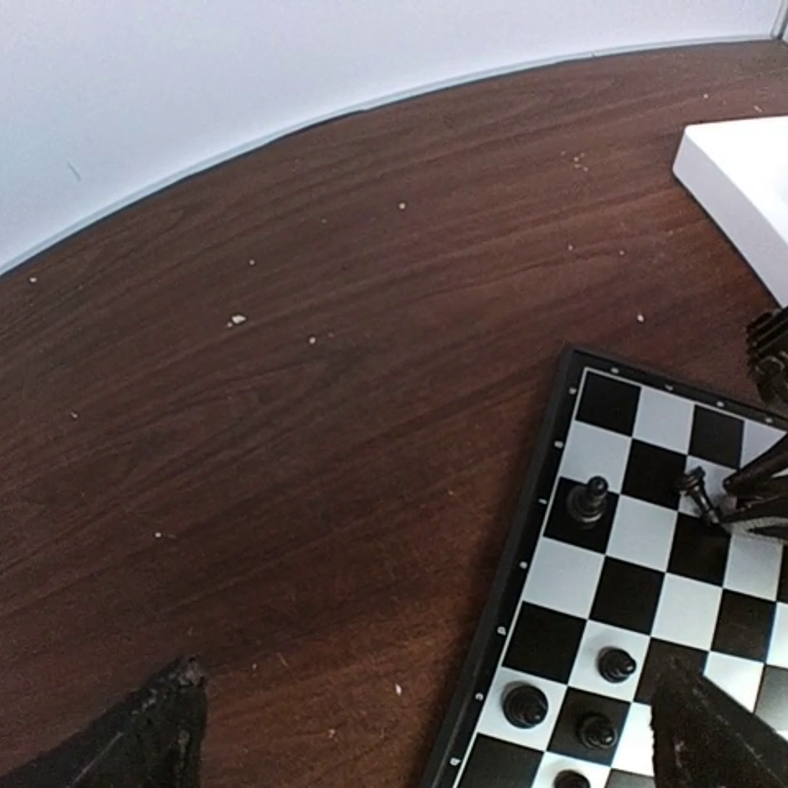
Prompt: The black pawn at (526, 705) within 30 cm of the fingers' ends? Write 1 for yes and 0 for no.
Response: 1

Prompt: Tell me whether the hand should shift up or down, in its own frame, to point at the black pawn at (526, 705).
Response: down

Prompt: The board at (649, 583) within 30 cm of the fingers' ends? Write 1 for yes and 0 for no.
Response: 1

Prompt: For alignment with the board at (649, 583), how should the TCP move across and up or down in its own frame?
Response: 10.3 cm right / 8.4 cm down

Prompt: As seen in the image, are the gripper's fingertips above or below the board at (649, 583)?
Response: below

